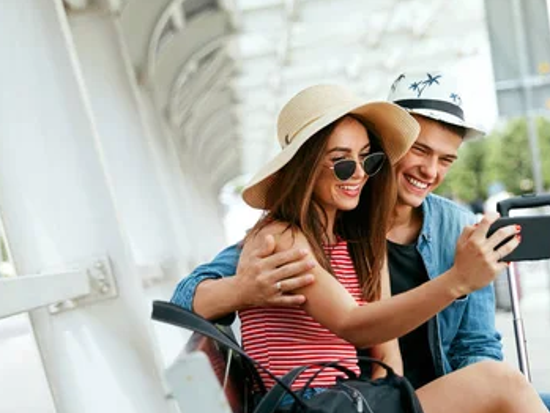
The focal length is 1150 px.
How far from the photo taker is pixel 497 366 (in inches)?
110

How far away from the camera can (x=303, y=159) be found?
315cm

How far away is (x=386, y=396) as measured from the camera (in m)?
2.55

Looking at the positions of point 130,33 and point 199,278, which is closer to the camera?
point 199,278

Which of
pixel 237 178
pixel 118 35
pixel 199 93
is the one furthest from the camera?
pixel 237 178

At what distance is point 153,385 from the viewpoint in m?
4.27

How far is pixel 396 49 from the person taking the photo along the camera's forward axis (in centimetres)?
2350

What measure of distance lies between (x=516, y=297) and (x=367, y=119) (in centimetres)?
100

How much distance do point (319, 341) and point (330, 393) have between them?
0.58m

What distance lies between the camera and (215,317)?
9.91ft

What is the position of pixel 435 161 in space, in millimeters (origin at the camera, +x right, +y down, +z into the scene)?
(521, -145, 3735)

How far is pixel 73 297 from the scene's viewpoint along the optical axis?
3959 mm

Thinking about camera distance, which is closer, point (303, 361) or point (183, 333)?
point (303, 361)

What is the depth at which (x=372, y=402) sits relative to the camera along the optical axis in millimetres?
2503

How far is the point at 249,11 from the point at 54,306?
42.6 ft

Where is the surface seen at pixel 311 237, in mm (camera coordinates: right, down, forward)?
(98, 83, 3090)

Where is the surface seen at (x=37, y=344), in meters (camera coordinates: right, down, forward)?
(-0.88, 0.51, 4.22)

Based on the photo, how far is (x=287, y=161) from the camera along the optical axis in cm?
311

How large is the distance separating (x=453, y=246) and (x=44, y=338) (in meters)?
1.53

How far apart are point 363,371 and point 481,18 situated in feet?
62.2

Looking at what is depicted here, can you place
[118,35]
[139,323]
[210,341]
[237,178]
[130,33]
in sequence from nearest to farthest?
[210,341]
[139,323]
[118,35]
[130,33]
[237,178]

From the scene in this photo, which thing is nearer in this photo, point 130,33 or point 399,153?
point 399,153

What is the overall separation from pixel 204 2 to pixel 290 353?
1267 centimetres
